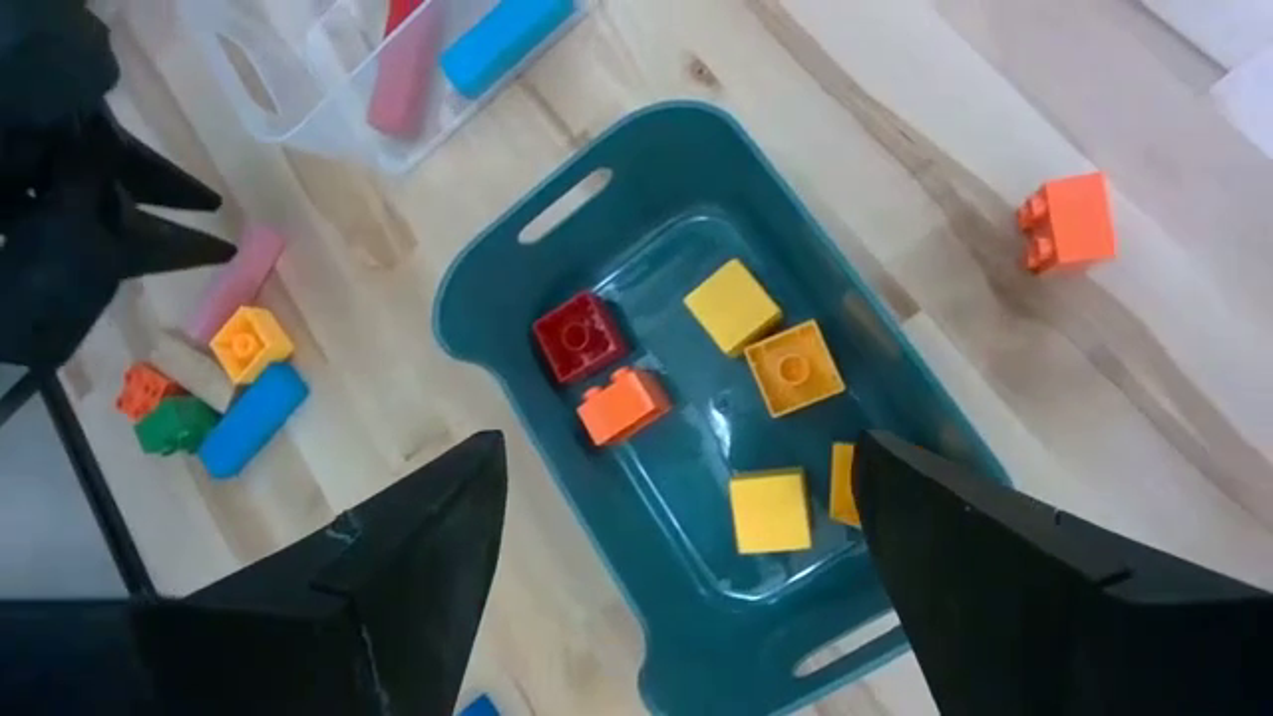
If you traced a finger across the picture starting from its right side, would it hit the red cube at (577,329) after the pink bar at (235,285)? no
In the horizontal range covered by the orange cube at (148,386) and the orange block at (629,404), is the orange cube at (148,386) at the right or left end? left
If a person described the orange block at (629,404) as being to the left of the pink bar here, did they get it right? no
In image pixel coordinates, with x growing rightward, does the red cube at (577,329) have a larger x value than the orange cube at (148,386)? yes
